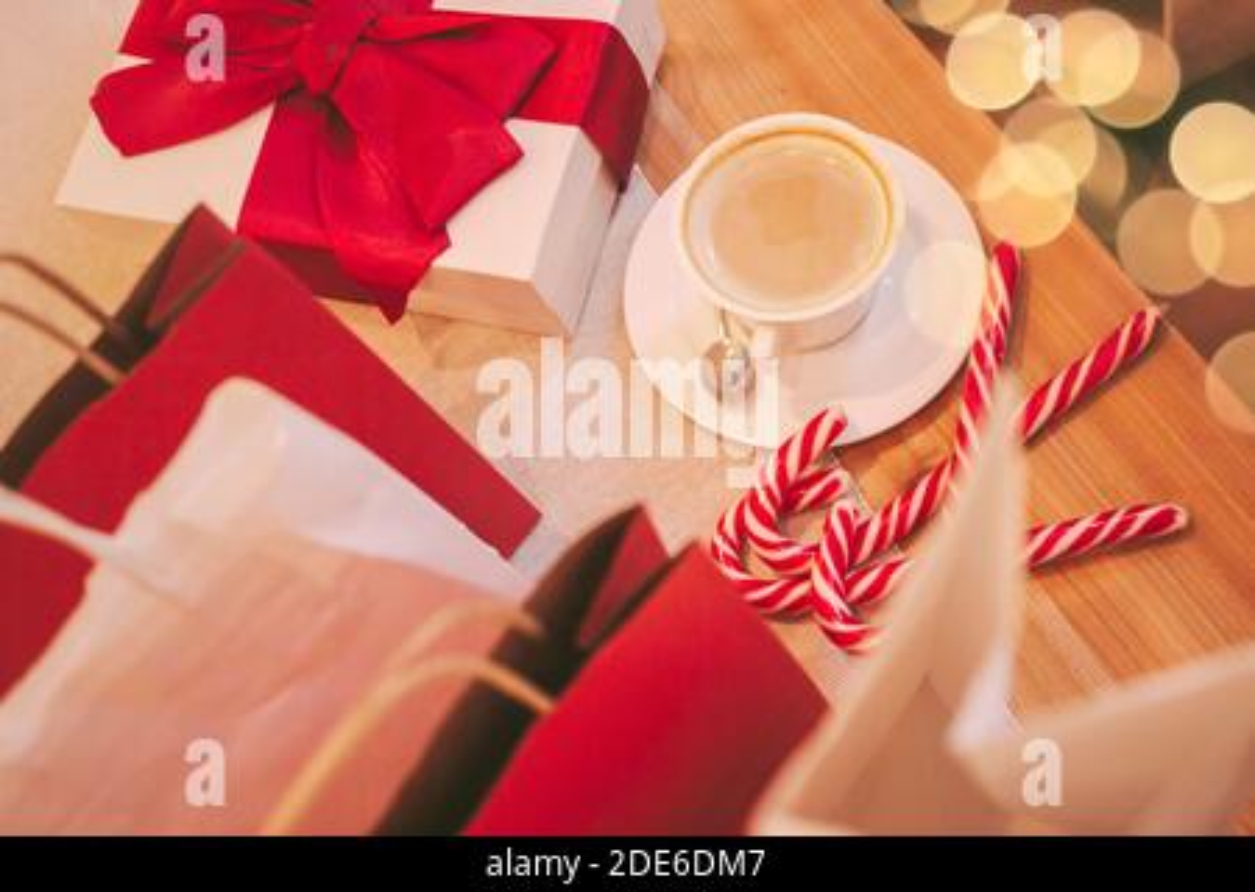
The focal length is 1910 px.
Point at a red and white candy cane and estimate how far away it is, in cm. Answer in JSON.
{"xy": [1041, 544], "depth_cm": 78.1}
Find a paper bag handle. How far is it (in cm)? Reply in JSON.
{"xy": [402, 687], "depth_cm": 57.2}
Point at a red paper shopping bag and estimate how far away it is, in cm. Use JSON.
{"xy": [662, 723], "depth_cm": 61.6}
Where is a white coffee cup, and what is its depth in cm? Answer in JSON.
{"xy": [787, 229], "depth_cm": 84.3}
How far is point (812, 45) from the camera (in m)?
0.912
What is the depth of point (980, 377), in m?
0.806
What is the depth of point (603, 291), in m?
0.895
